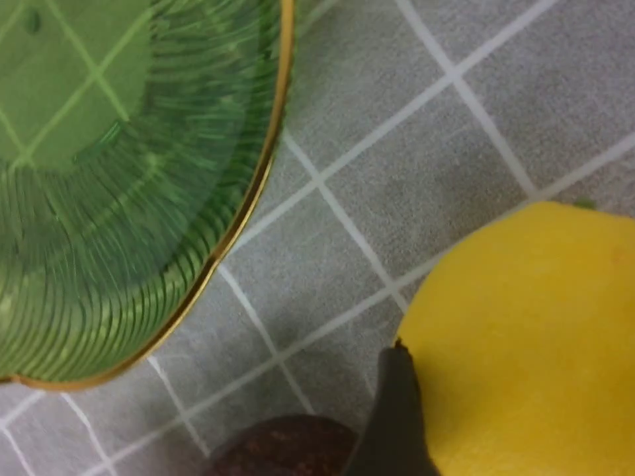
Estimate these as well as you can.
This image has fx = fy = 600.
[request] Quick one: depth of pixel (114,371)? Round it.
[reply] 18 centimeters.
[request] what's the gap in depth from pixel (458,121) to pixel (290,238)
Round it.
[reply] 3 centimeters.
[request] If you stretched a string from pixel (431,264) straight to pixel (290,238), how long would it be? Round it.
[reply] 5 centimeters.
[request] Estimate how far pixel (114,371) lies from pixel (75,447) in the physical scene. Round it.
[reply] 9 centimeters.
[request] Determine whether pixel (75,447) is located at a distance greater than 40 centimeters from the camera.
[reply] No.
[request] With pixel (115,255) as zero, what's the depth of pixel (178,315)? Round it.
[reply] -5 centimeters.
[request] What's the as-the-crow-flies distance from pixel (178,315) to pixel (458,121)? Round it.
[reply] 9 centimeters.
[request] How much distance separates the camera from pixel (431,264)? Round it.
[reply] 17 centimeters.
